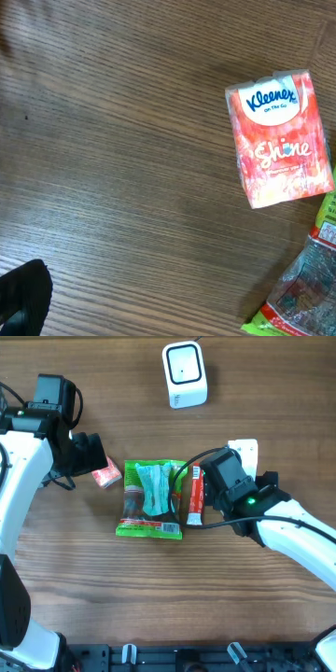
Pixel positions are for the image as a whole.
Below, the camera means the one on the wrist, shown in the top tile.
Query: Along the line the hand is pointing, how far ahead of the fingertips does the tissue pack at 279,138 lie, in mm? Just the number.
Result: 95
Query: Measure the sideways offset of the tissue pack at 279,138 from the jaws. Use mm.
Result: right 45
